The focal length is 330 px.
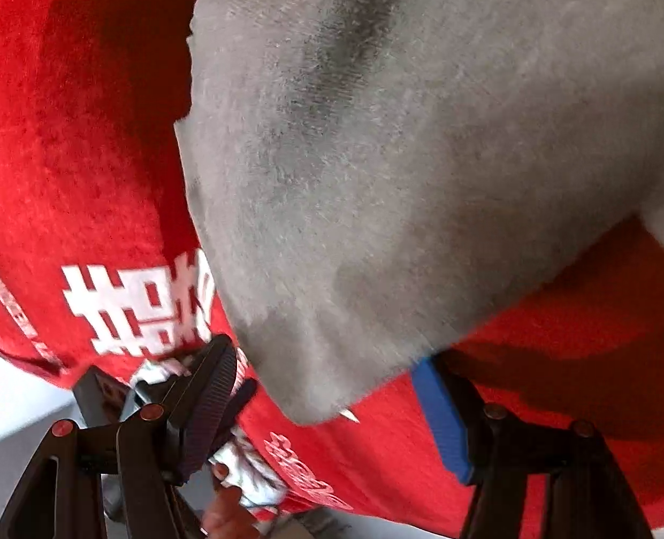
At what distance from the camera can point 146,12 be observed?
0.17 m

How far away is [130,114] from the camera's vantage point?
0.24m

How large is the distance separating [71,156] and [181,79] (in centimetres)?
13.6

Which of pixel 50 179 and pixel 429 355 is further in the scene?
pixel 50 179

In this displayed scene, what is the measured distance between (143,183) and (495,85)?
1.193ft

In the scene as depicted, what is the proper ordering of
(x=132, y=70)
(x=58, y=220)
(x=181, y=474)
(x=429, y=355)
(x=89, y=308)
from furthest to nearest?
(x=89, y=308), (x=58, y=220), (x=132, y=70), (x=429, y=355), (x=181, y=474)

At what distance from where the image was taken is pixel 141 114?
0.835ft

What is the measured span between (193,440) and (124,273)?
1.471 feet

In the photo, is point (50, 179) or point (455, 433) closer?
point (455, 433)

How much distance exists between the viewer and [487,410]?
0.08 m

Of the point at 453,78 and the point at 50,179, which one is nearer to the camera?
the point at 453,78

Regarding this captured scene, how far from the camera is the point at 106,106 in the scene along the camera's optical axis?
221mm

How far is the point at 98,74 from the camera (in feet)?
0.63

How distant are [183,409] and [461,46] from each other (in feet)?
0.40

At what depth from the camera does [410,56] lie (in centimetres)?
7.7

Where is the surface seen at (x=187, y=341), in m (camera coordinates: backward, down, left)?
(-0.691, 0.167, 0.329)

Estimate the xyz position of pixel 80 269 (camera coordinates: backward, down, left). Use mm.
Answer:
(-378, 4, 366)

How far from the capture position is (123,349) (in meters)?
0.62

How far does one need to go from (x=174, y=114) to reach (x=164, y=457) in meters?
0.32

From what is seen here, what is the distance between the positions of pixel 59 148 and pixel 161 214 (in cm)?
16.8

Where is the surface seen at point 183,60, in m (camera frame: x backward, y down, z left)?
(-0.236, -0.192, 0.136)

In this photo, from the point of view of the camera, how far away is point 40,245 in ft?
1.01

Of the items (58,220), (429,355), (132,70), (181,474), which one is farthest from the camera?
(58,220)
